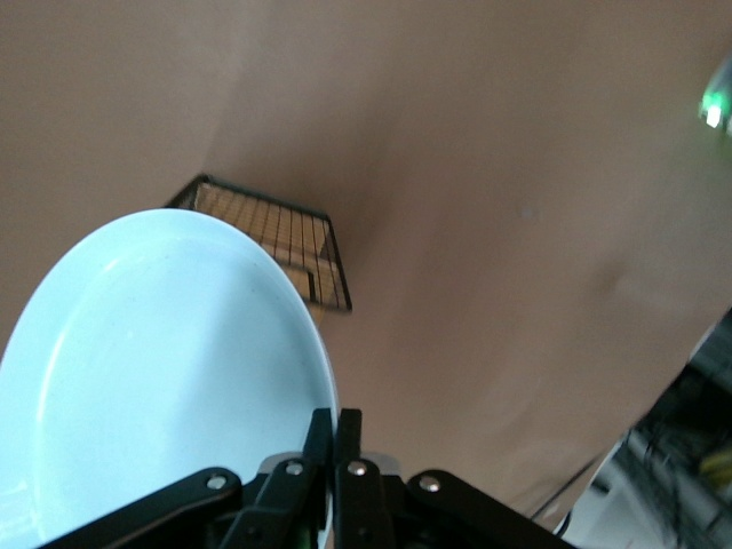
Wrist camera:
Can you estimate how far the plate at (x=149, y=378) is from the spot at (x=168, y=143)?
Around 37.9 cm, point to point.

Tell me the distance from the viewpoint to the plate at (x=149, y=378).
I'd estimate 18.5 cm.

Measure the straight-line distance from the spot at (x=225, y=390) to the spot at (x=208, y=174).
38.9 cm

6.8 cm — is the spot at (x=353, y=478) closer than that to the camera? Return a boolean.
false

Guess how far the spot at (x=168, y=143) is from the lens.
48.6 cm from the camera.

From the camera's point of view, how much farther is the spot at (x=590, y=23) than the spot at (x=225, y=390)?
Looks like 32.5 cm.

I want to know how far the spot at (x=208, y=174) is from the camera.
Estimated at 50.7 cm.

In this photo, does the spot at (x=470, y=268) lie less than 50 cm from the point the shot was taken from? Return a boolean.
false

